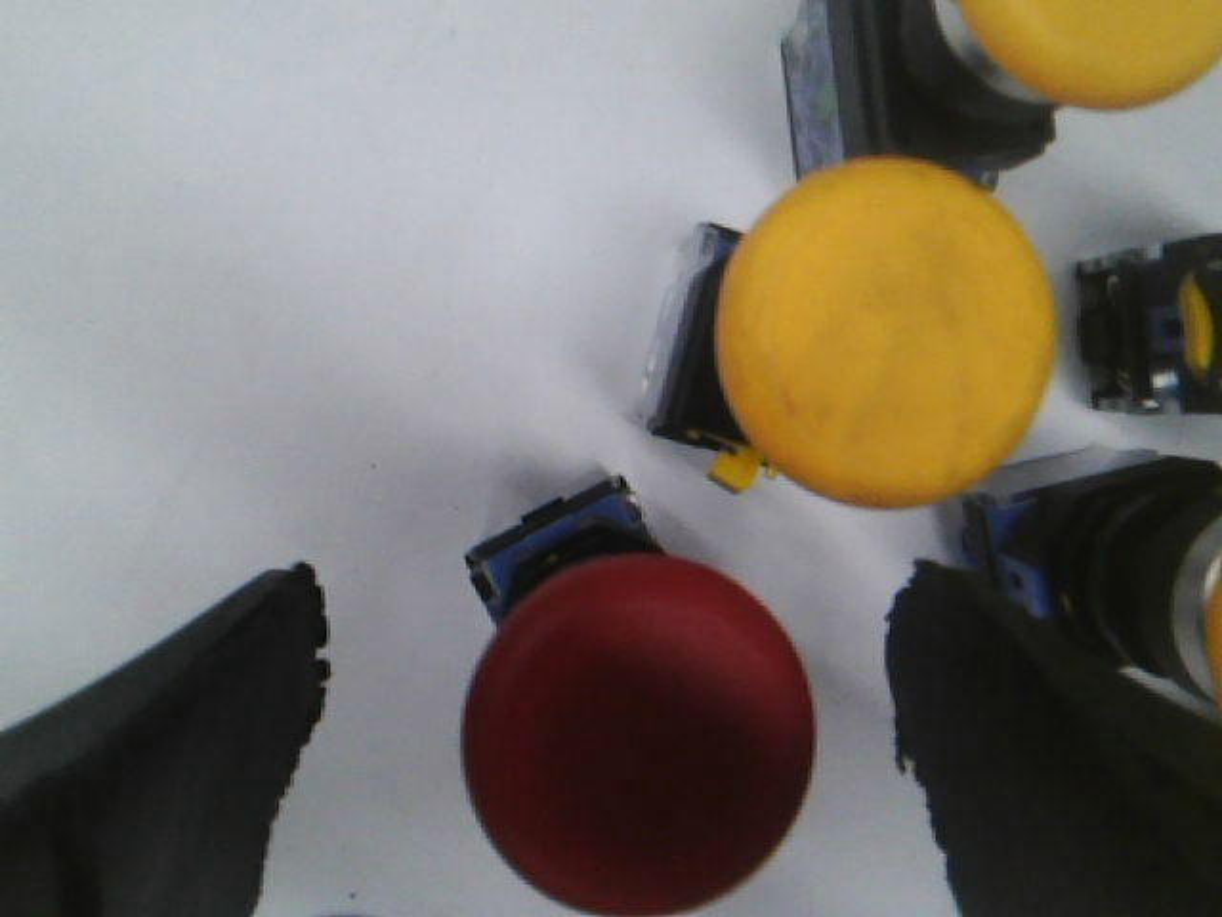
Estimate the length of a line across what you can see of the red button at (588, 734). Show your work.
Physical size ≈ 3.8 cm
Endpoints: (464, 734), (814, 734)
Size in pixels = 814 - 464 = 350 px
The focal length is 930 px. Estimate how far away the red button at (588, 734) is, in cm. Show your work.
Depth = focal length * physical size / size in pixels = 930 * 3.8 / 350 = 10.1 cm
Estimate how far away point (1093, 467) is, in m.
0.168
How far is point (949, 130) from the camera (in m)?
0.139
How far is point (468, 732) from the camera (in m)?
0.102
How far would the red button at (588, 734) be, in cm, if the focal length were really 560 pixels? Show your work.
Depth = focal length * physical size / size in pixels = 560 * 3.8 / 350 = 6.1 cm
